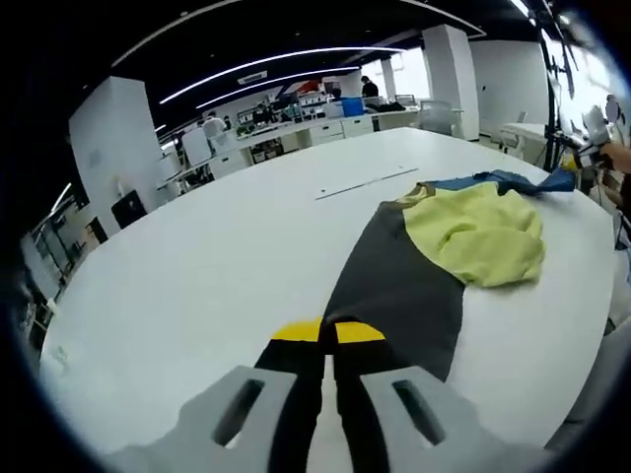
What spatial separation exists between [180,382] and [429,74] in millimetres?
5436

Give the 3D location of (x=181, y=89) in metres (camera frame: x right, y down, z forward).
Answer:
(-3.230, -3.225, 3.016)

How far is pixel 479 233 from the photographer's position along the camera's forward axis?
0.730 ft

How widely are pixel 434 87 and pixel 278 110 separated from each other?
415.4 centimetres

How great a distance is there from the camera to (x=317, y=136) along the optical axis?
7.170ft

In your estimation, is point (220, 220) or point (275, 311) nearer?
point (275, 311)

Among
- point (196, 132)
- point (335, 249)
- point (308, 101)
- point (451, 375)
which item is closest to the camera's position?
point (451, 375)

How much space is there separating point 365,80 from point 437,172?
5.128m

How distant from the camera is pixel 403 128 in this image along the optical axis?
39.93 inches

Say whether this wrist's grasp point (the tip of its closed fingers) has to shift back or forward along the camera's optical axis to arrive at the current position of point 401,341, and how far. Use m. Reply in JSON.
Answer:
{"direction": "forward", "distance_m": 0.032}

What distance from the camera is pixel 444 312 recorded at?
0.171 meters

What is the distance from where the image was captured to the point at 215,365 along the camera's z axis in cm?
17.8

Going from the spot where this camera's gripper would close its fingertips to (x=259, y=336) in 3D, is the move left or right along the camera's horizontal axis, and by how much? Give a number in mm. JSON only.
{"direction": "left", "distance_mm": 71}

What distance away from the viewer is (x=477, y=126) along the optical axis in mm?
3173

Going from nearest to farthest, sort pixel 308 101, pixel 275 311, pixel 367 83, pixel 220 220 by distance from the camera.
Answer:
pixel 275 311, pixel 220 220, pixel 367 83, pixel 308 101

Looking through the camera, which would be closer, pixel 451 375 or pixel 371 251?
pixel 451 375

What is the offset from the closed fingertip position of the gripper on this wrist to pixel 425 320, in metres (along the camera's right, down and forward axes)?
(0.098, 0.034, 0.044)

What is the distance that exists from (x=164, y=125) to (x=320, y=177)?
6964 millimetres

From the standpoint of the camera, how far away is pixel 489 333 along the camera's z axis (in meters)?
0.140

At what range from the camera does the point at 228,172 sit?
2016 millimetres

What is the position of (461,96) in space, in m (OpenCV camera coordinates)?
(2.704, -2.672, 2.766)

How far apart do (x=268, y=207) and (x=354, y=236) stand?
248mm

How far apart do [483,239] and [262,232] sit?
37.4cm

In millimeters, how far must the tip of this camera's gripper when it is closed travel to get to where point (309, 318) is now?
107

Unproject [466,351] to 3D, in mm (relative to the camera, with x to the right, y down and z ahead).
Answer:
(135, 113, 138)

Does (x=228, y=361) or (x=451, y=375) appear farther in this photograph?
(x=228, y=361)

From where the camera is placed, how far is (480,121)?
3.387 metres
